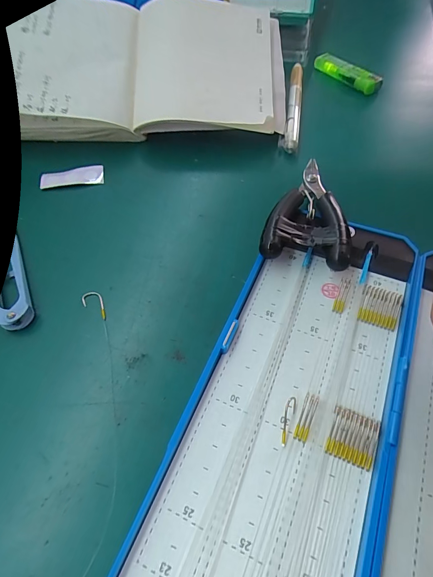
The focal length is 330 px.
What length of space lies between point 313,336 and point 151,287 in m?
0.100

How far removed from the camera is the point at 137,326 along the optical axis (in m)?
0.188

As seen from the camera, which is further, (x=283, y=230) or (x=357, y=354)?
(x=283, y=230)

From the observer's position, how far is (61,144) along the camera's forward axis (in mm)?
279

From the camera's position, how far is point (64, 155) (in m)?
0.282

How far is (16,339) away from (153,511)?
11.7 cm

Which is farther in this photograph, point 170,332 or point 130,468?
point 170,332

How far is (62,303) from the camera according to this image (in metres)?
0.195

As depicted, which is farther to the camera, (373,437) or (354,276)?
(354,276)

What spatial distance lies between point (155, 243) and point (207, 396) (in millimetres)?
108

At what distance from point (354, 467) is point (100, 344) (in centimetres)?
13.8

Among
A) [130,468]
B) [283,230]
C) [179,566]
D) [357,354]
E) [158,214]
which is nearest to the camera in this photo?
[179,566]

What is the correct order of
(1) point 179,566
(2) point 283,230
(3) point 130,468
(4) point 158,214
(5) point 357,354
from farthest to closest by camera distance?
(4) point 158,214, (2) point 283,230, (5) point 357,354, (3) point 130,468, (1) point 179,566

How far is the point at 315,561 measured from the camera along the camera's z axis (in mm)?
127

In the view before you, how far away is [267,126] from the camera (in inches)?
10.25

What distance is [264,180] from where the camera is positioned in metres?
0.267

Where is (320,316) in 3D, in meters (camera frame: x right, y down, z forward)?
(0.059, 0.016, 0.185)

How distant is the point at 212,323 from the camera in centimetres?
18.9

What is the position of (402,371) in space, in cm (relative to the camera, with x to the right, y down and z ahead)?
(8.9, 4.0, 15.7)

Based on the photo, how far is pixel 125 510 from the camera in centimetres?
14.1

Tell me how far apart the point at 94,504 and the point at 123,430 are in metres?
0.031

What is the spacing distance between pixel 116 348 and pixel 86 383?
0.92 inches

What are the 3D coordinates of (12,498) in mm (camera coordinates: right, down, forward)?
(-90, 92, 145)
